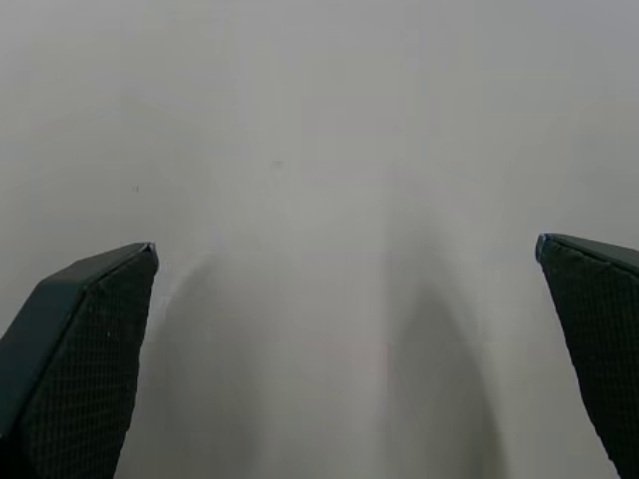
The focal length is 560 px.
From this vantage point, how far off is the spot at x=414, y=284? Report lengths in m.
0.127
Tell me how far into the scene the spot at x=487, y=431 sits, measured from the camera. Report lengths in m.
0.111
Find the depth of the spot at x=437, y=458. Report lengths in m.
0.107
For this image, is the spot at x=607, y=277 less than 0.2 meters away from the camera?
Yes.
